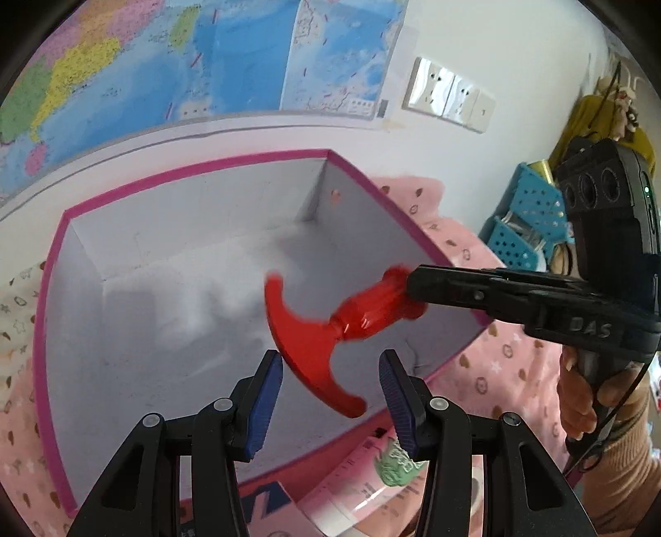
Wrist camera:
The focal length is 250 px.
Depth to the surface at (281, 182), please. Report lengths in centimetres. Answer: 24.9
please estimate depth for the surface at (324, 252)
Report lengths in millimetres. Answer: 289
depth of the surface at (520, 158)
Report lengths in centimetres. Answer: 51.8
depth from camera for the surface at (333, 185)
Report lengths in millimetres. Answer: 263
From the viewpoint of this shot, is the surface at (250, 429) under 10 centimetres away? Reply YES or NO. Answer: YES
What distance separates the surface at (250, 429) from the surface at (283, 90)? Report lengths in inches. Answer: 10.8
